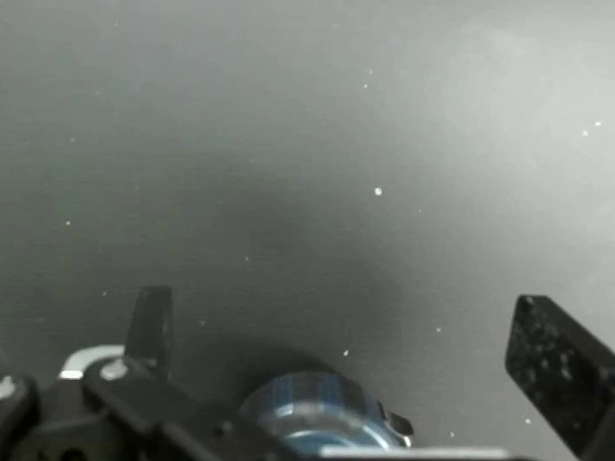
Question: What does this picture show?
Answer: A black gripper is seen over a plain grey surface with small pale specks, with a shiny, rounded blue and silver object partly in view at the bottom.

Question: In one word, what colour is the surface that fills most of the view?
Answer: Grey

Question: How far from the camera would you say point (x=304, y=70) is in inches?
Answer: 9 inches.

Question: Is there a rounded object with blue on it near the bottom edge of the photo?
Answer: Yes, a rounded blue and silver object is partly visible at the bottom.

